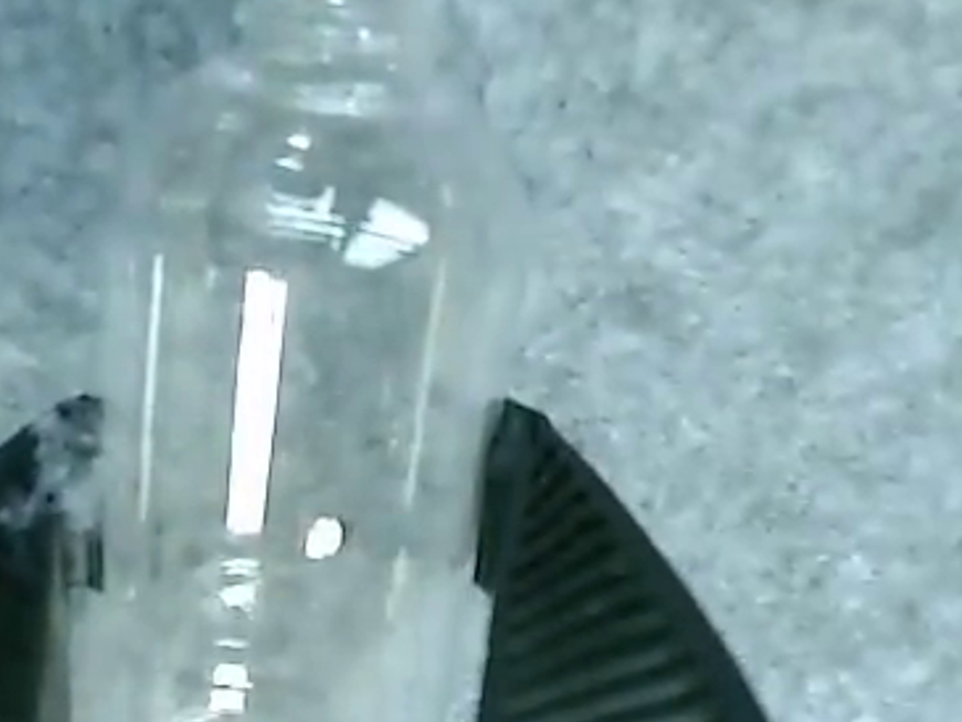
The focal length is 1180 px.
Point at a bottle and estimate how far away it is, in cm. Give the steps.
Location: (312, 283)
Edges: (105, 358), (496, 395)
Size in pixels = √((496 - 105)² + (395 - 358)²) = 393 px
True size ≈ 4.4 cm
Depth = focal length · true size / size in pixels = 1180 · 4.4 / 393 = 13.2 cm
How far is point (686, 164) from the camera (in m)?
0.132
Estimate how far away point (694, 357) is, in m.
0.140
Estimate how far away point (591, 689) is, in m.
0.089
